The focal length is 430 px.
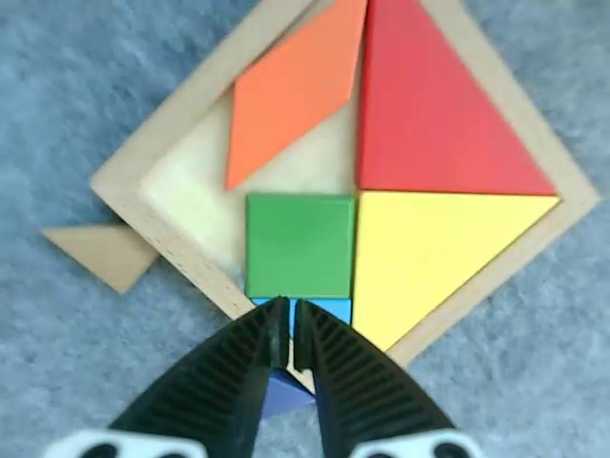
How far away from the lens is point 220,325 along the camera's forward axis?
0.547 ft

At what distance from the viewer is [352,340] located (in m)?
0.105

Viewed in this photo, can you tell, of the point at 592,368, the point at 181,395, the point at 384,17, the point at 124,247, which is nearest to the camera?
the point at 181,395

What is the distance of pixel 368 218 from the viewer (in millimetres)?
145

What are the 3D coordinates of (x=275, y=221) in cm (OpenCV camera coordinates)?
(-1.4, -0.2, 14.4)

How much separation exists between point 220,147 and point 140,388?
103 mm

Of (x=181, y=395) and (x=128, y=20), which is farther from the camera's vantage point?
(x=128, y=20)

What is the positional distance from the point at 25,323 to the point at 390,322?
0.138 meters

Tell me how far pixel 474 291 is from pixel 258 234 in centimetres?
7.9

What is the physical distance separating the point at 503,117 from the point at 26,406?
0.210 m

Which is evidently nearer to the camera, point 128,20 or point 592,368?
point 128,20

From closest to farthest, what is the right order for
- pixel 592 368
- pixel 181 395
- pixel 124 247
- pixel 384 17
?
pixel 181 395
pixel 384 17
pixel 124 247
pixel 592 368

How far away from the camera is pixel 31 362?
16.8 centimetres

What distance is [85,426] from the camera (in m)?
0.175

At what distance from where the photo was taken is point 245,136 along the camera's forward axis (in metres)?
0.135

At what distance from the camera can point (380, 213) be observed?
14.5 cm

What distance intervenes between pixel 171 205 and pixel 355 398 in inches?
3.58

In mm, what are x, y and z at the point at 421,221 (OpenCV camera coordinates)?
(36, -3, 146)

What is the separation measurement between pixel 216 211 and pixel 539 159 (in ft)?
0.360

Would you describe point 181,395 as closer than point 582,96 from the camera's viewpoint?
Yes

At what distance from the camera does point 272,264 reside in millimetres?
147

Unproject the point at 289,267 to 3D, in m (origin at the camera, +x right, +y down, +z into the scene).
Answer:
(-0.009, 0.013, 0.148)

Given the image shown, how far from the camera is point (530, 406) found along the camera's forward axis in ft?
0.575
